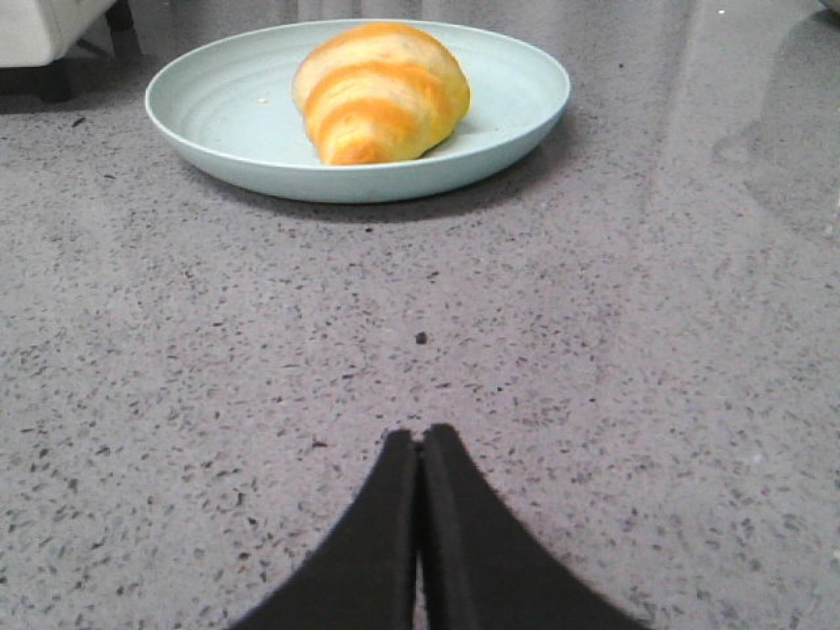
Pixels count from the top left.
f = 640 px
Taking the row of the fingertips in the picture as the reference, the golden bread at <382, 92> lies above it.
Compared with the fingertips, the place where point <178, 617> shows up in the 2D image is lower.
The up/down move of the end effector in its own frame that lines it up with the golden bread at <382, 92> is 5.8 centimetres up.
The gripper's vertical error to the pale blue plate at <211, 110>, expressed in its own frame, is 4.5 centimetres up.
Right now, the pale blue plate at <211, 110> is 28.0 centimetres from the gripper tips.
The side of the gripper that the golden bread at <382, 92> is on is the left.
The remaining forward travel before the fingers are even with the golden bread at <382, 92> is 19.2 centimetres.
